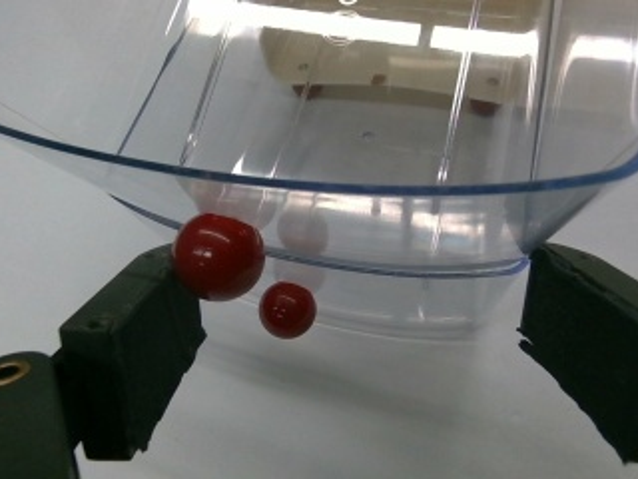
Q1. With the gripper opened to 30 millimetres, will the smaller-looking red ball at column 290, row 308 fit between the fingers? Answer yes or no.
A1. Yes.

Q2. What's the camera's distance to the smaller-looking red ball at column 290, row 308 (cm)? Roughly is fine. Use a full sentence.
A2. The smaller-looking red ball at column 290, row 308 has a depth from the camera of 13 centimetres.

